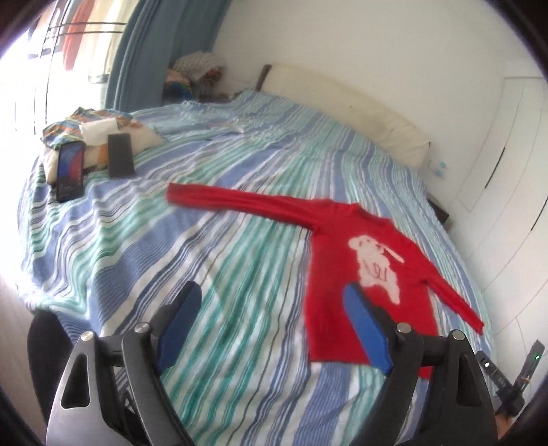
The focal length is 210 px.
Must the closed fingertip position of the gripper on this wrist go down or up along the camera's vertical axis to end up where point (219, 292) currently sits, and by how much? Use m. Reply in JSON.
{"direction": "down", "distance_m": 0.053}

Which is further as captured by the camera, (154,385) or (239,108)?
(239,108)

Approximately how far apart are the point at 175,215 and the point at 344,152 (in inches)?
49.98

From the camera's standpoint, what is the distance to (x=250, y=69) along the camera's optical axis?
1681mm

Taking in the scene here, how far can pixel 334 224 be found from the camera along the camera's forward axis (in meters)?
0.508

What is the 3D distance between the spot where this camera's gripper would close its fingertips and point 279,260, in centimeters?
23.5

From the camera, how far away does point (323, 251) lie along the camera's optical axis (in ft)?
1.365

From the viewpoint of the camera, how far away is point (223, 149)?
0.670 meters

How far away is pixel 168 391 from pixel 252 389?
9.5 cm

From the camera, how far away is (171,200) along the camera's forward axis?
383mm

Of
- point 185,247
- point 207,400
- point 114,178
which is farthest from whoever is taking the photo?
point 114,178

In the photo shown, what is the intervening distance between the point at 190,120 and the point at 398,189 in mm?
1249

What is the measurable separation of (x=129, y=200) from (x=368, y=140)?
5.548 ft

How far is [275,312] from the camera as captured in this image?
0.281 metres

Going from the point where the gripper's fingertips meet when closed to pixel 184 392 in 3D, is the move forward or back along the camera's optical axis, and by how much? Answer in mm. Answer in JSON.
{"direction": "forward", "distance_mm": 25}

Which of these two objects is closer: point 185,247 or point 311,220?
point 185,247

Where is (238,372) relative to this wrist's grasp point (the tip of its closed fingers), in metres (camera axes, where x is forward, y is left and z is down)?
(0.069, 0.037, 0.131)

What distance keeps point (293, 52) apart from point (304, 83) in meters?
0.417

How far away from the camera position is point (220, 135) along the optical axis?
78.6 centimetres

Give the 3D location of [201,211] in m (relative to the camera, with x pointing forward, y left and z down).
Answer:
(0.397, 0.134, -0.031)

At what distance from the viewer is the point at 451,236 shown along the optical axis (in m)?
1.492

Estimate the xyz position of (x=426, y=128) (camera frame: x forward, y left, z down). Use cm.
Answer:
(141.4, -144.5, -92.2)

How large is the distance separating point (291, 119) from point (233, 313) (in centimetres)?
148.6

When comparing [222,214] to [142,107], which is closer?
[222,214]

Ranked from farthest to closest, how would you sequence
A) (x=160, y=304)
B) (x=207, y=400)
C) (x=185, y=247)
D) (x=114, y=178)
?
1. (x=114, y=178)
2. (x=185, y=247)
3. (x=160, y=304)
4. (x=207, y=400)

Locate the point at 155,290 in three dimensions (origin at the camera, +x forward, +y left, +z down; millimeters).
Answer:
(231, 146, 79)

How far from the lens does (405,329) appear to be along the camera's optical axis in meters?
0.064
